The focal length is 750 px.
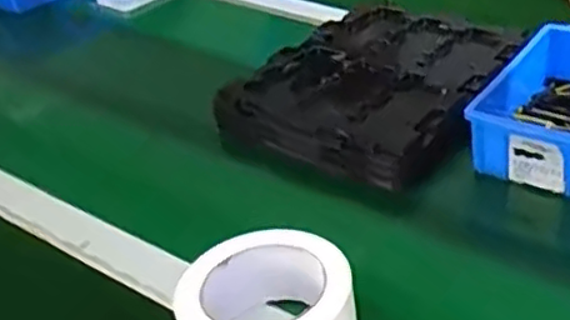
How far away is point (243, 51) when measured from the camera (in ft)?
4.850

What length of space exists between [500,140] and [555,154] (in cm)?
4.9

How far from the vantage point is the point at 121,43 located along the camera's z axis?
4.356 feet

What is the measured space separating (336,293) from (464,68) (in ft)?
1.222

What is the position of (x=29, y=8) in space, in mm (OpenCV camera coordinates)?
(-353, -213, 1158)

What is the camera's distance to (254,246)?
0.527m

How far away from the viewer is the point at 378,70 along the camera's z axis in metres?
0.801

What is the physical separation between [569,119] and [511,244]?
14.2cm

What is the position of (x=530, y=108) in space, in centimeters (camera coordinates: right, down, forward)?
(24.5, -5.3, 72.9)

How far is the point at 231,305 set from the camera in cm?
54.2

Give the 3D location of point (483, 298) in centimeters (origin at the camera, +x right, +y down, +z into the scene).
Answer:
(21.6, 15.2, 79.8)

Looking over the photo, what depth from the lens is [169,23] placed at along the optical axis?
1366 millimetres

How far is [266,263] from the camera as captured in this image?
53.5cm

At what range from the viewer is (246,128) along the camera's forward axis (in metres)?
0.760

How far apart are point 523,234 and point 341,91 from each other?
237 mm

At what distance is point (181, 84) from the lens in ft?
4.822
